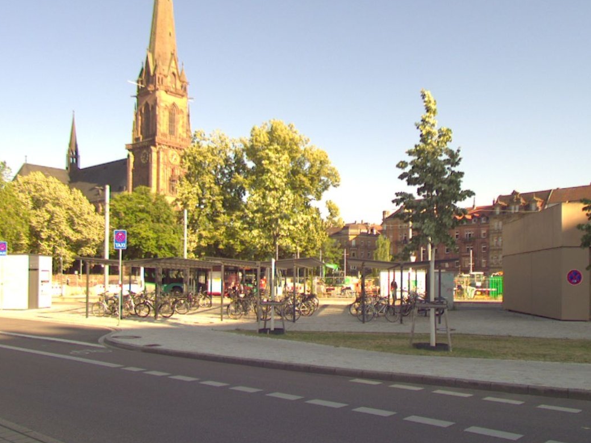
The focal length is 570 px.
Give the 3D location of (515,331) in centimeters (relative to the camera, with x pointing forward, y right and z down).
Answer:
(1933, 759, 370)

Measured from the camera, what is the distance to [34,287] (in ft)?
99.7

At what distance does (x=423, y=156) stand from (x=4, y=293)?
24097 mm

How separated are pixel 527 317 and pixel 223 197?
4916 cm

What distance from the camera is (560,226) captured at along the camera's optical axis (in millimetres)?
22354

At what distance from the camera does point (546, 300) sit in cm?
2380

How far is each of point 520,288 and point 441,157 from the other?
1657 cm

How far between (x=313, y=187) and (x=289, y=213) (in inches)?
1959

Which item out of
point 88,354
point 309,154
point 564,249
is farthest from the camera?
point 309,154

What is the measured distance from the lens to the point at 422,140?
13785mm

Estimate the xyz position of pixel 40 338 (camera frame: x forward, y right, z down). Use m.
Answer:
(15.34, -6.97, 3.12)

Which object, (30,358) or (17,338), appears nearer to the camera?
(30,358)

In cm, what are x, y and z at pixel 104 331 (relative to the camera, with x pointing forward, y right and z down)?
(1704, -581, 325)

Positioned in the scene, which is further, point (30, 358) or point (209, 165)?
point (209, 165)

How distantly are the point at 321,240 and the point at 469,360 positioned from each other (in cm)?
5812

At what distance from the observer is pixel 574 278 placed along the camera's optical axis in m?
21.9

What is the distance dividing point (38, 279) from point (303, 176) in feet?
134

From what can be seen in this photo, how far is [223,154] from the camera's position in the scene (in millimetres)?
73972

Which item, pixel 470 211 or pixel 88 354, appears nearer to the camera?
pixel 88 354

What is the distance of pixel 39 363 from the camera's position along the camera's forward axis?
10.3 metres

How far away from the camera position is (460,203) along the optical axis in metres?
13.5

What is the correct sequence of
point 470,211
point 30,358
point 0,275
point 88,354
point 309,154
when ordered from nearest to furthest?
point 30,358, point 88,354, point 470,211, point 0,275, point 309,154

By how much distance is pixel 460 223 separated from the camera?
13627 millimetres
